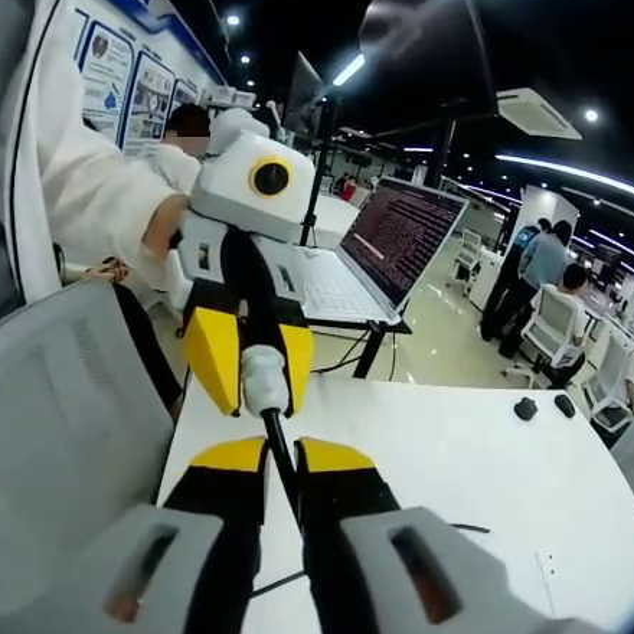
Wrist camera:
To pick up the gland, how wide is it across (cm)? Leave out the unit.
2.0
distance camera the gland
In cm, please. Leave out the unit.
12.7
